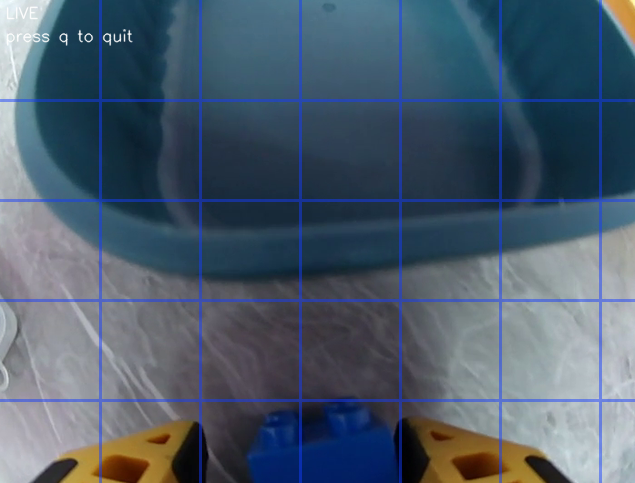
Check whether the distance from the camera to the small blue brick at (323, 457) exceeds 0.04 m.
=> Yes
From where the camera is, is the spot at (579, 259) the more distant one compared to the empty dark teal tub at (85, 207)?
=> Yes
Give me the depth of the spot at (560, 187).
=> 0.108 m
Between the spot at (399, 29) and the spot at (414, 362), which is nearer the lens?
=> The spot at (414, 362)
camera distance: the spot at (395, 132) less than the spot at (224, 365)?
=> No
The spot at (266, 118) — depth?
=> 0.124 m
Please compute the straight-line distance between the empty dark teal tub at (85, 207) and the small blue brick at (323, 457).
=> 0.064 m
